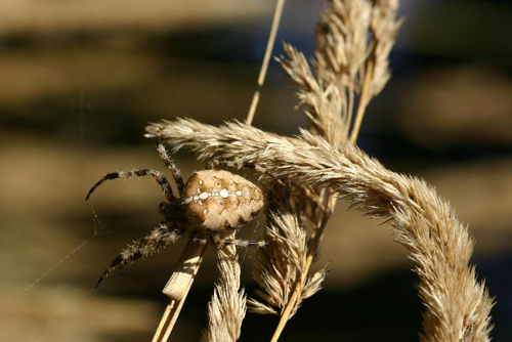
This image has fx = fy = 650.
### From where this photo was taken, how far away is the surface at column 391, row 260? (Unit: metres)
Approx. 0.144 m

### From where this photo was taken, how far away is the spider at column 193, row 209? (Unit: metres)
Approx. 0.110 m

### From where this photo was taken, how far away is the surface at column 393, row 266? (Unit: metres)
Approx. 0.143 m

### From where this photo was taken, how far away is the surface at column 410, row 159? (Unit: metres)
Approx. 0.147 m

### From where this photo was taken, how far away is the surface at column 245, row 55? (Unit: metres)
Approx. 0.159 m

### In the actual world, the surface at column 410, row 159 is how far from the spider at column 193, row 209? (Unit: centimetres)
Approx. 5.9 cm

